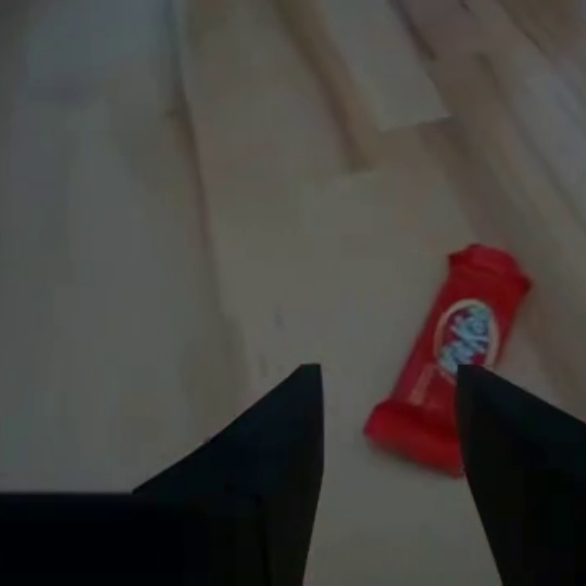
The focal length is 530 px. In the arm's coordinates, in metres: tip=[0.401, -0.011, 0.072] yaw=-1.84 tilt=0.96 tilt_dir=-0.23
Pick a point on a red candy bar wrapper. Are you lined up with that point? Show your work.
Red candy bar wrapper: pixel (411, 425)
Going straight down, the gripper lands at: (391, 491)
Error right in the picture ≈ 0.007 m
Error up in the picture ≈ 0.019 m
Picture right, in the arm's axes = (cos(yaw), sin(yaw)) = (cos(-1.84), sin(-1.84)) = (-0.266, -0.964)
Picture up, in the arm's axes = (-sin(yaw), cos(yaw)) = (0.964, -0.266)
Move = error right · picture right + error up · picture up = 0.007 · (-0.266, -0.964) + 0.019 · (0.964, -0.266) = (0.016, -0.012) m
Goal = tip + move = (0.401, -0.011) + (0.016, -0.012) = (0.417, -0.023) m
Distance to move = √(0.016² + (-0.012)²) = 0.02000 m
Lined up (within 0.02 m)? 0.02000 ≥ 0.02, so no
